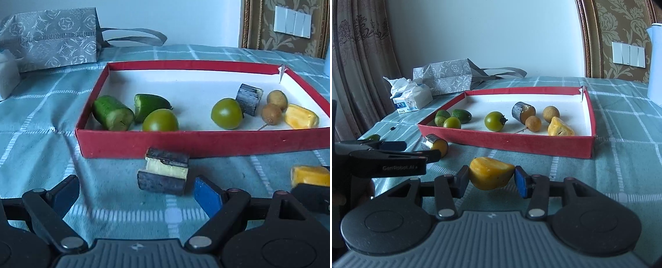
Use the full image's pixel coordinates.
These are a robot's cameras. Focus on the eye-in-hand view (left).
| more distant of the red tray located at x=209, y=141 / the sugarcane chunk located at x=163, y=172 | the red tray |
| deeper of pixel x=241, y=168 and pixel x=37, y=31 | pixel x=37, y=31 |
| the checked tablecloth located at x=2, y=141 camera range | 21.0 cm |
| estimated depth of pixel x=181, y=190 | 16.5 cm |
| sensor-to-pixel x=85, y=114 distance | 21.1 cm |
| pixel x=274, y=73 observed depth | 35.5 cm |
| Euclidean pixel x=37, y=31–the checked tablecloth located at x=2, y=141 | 27.4 cm |
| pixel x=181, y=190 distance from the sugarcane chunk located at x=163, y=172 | 2.1 cm |
